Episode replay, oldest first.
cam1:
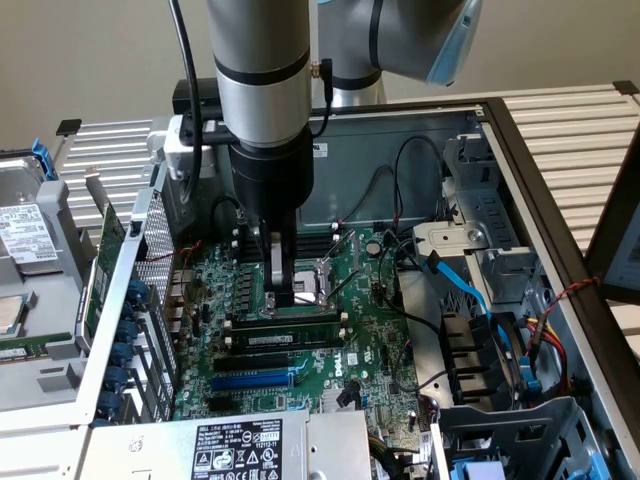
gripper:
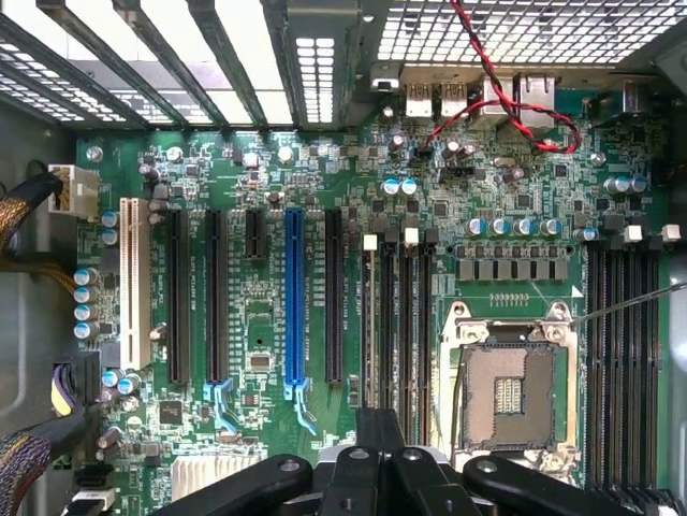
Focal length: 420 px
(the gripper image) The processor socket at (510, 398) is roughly five centimetres across.
